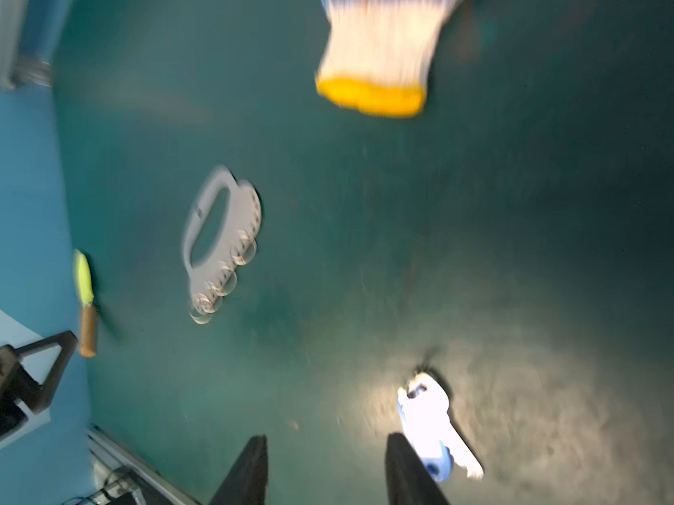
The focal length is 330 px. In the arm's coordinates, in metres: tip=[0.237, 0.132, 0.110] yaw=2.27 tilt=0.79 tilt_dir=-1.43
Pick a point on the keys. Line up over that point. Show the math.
Keys: at (433, 426)
Where the gripper would land: (446, 352)
Gap right in the image: about -0.006 m
Gap up in the image: about -0.040 m
Image right, in the arm's axes = (cos(yaw), sin(yaw)) = (cos(2.27), sin(2.27)) = (-0.644, 0.765)
Image up, in the arm's axes = (-sin(yaw), cos(yaw)) = (-0.765, -0.644)
Move = gap right * image right + gap up * image up = -0.006 * (-0.644, 0.765) + (-0.040) * (-0.765, -0.644) = (0.034, 0.021) m
Goal = tip + move = (0.237, 0.132) + (0.034, 0.021) = (0.271, 0.153) m
Distance to move = sqrt(0.034^2 + 0.021^2) = 0.040 m
Lined up before moving (within 0.02 m)? 0.040 >= 0.02, so no
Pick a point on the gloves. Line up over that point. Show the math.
Gloves: at (376, 65)
Where the gripper would land: (446, 352)
Gap right in the image: about -0.037 m
Gap up in the image: about 0.144 m
Image right, in the arm's axes = (cos(yaw), sin(yaw)) = (cos(2.27), sin(2.27)) = (-0.644, 0.765)
Image up, in the arm's axes = (-sin(yaw), cos(yaw)) = (-0.765, -0.644)
Move = gap right * image right + gap up * image up = -0.037 * (-0.644, 0.765) + 0.144 * (-0.765, -0.644) = (-0.086, -0.121) m
Goal = tip + move = (0.237, 0.132) + (-0.086, -0.121) = (0.151, 0.011) m
Distance to move = sqrt((-0.086)^2 + (-0.121)^2) = 0.148 m
Lined up before moving (within 0.02 m)? 0.148 >= 0.02, so no
